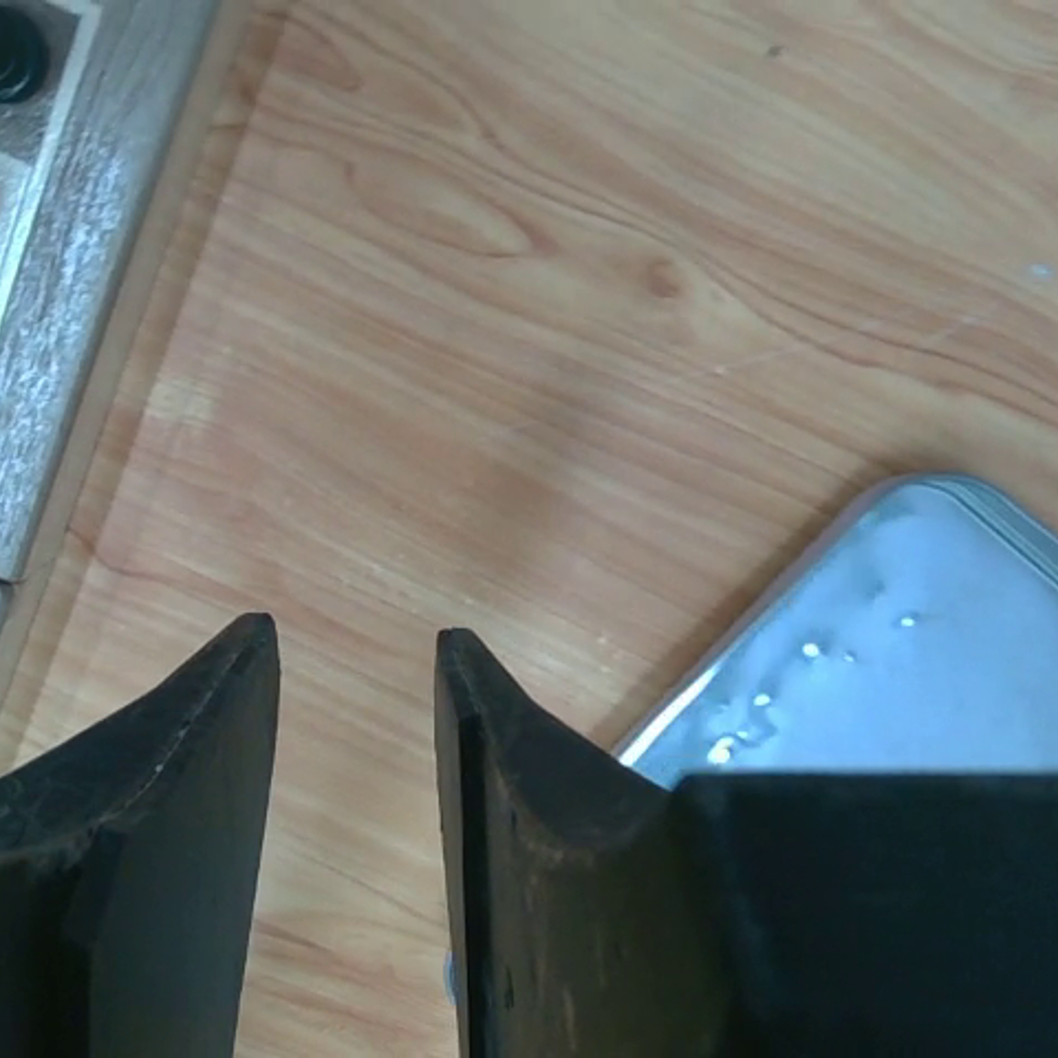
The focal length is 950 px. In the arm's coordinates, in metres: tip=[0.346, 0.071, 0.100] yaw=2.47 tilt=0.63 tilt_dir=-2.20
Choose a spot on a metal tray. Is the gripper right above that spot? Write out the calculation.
Metal tray: at (986, 664)
Going straight down, the gripper lands at: (379, 512)
Offset right in the picture ≈ 0.149 m
Offset up in the picture ≈ -0.037 m
Picture right, in the arm's axes = (cos(yaw), sin(yaw)) = (cos(2.47), sin(2.47)) = (-0.783, 0.622)
Picture up, in the arm's axes = (-sin(yaw), cos(yaw)) = (-0.622, -0.783)
Move = offset right · picture right + offset up · picture up = 0.149 · (-0.783, 0.622) + (-0.037) · (-0.622, -0.783) = (-0.094, 0.122) m
New position = tip + move = (0.346, 0.071) + (-0.094, 0.122) = (0.252, 0.193) m
Distance to move = √((-0.094)² + 0.122²) = 0.154 m
Lined up (within 0.02 m)? 0.154 ≥ 0.02, so no
